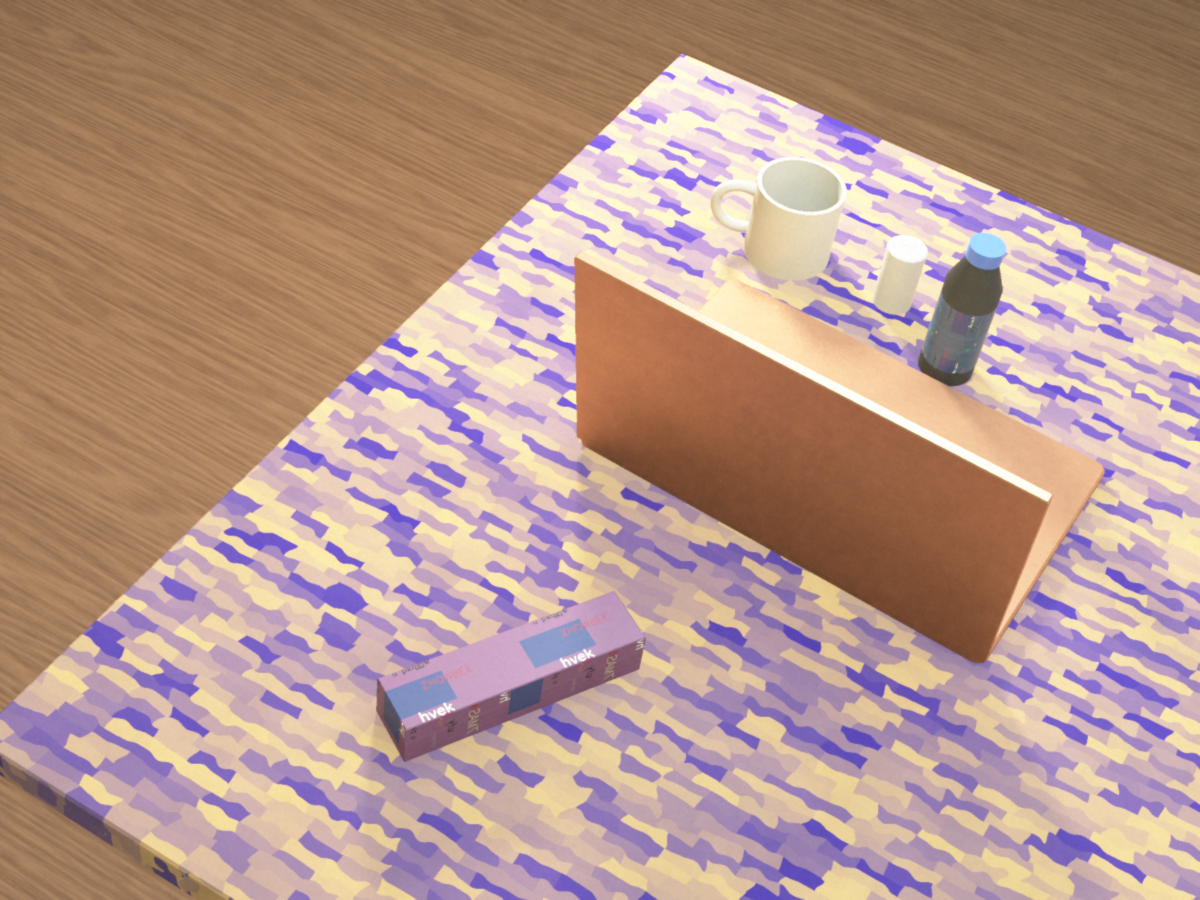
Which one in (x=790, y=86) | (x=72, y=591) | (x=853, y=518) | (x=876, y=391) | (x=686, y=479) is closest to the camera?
(x=853, y=518)

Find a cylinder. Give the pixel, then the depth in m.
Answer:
(899, 274), 1.530 m

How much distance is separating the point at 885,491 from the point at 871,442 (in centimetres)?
4.9

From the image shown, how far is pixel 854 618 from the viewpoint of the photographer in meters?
1.33

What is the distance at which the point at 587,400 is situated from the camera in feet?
4.46

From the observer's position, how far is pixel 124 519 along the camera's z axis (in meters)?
2.38

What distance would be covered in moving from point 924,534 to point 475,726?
13.15 inches

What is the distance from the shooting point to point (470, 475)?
138.3 cm

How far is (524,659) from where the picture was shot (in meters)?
1.22

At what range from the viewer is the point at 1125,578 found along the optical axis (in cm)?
138.5

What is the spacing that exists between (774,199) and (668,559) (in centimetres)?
41.5

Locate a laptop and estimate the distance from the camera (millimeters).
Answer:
(826, 452), 1222 millimeters

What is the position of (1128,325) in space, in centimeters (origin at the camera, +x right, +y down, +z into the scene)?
(47.0, -11.1, 158.9)

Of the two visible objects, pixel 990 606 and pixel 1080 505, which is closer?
pixel 990 606

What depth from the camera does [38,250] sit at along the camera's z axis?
2.71 m

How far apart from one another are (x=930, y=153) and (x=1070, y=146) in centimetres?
26.8

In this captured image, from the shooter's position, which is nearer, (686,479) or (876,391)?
(686,479)

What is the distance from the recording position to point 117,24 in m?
3.12

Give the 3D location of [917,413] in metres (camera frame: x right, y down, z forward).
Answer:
(0.261, -0.030, 1.467)
